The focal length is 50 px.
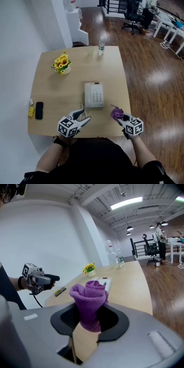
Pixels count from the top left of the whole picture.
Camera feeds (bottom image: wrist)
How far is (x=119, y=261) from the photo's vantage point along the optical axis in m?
0.670

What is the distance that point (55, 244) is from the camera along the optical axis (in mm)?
761

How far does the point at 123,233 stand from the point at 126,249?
1.673 m

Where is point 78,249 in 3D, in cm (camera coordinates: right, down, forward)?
(-30.0, -61.5, 114.8)

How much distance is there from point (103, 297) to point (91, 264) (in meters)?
0.661

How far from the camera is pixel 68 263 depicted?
93.4 cm

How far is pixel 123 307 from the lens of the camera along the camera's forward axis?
0.067 meters

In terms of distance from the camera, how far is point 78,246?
1141 mm

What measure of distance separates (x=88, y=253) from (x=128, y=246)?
5343 mm

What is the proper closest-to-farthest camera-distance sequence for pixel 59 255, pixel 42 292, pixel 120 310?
pixel 120 310 → pixel 42 292 → pixel 59 255

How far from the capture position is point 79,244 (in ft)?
3.841

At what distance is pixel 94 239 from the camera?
120.2 centimetres

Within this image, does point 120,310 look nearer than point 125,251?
Yes

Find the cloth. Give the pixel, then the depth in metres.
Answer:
(87, 295), 0.087 metres

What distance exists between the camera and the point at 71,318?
0.068 m

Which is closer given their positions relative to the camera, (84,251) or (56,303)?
(56,303)

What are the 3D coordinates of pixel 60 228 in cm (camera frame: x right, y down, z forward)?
(-65.2, -98.1, 79.4)

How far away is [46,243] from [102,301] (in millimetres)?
1090
